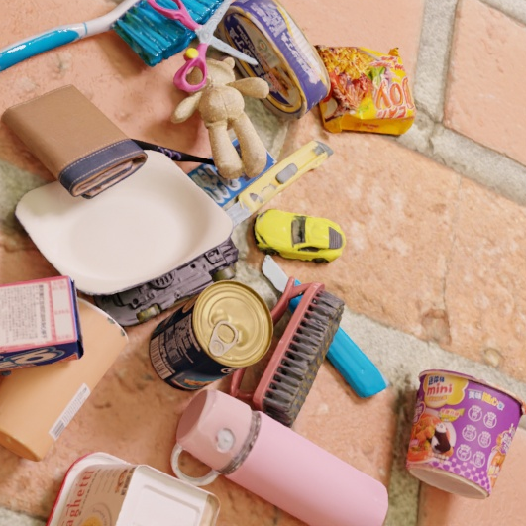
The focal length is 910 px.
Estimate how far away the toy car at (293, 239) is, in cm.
95.3
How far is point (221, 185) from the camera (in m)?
0.930
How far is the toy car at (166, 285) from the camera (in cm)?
85.8
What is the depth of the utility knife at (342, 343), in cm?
92.9
